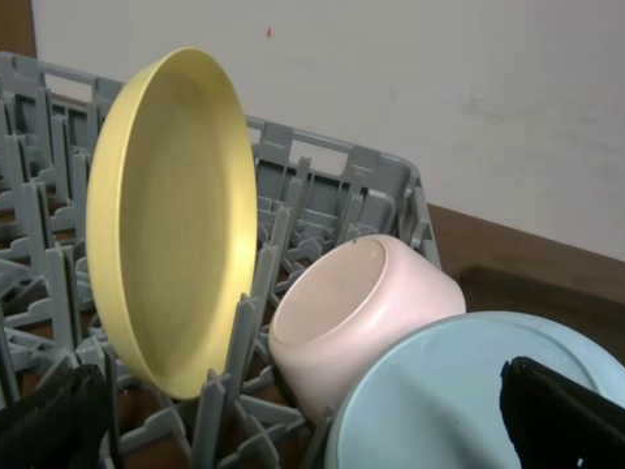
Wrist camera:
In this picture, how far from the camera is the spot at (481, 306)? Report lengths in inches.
16.8 in.
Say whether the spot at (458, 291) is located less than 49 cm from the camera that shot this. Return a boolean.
True
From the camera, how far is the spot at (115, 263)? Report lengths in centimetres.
15.3 cm.
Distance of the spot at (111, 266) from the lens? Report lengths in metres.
0.153 m.
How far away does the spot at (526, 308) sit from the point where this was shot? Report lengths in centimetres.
44.6 cm.
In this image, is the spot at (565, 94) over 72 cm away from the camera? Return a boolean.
False
